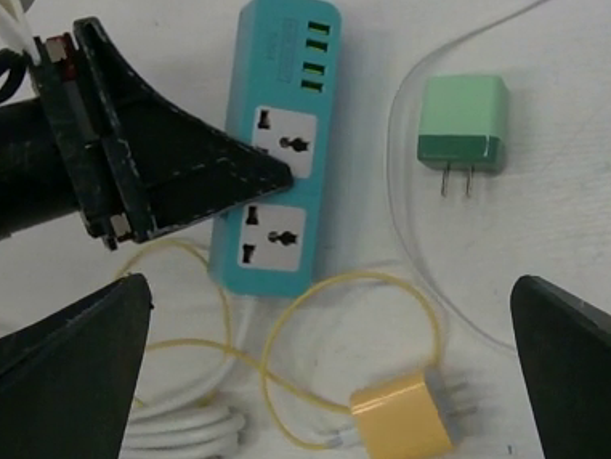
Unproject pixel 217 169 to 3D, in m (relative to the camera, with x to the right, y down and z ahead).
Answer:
(-0.042, -0.029, 0.306)

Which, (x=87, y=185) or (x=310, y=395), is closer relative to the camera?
(x=87, y=185)

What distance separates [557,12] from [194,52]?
233 millimetres

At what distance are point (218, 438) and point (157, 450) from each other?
4.6 cm

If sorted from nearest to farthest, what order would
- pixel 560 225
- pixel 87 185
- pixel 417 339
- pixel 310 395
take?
pixel 87 185 < pixel 560 225 < pixel 417 339 < pixel 310 395

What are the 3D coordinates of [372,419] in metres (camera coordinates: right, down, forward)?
(0.033, 0.093, 0.310)

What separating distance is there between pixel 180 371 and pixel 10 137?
191 mm

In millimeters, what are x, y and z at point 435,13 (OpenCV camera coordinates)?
(73, -122, 350)

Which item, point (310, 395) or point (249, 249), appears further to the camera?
point (310, 395)

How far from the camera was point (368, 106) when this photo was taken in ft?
1.19

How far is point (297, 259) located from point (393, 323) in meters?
0.06

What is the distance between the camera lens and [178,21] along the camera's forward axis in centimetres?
43.7

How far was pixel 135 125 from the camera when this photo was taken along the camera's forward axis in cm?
28.9

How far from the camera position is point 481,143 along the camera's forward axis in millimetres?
304

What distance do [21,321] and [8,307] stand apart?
1.8 centimetres

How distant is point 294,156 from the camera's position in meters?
0.33

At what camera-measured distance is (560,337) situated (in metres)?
0.12

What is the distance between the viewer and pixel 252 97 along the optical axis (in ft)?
1.05

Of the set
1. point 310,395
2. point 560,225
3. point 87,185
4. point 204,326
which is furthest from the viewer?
point 204,326

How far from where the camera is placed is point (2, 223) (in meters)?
0.28

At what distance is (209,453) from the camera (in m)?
0.38

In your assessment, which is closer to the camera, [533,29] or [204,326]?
[533,29]

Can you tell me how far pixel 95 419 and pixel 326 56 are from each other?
25.0 centimetres
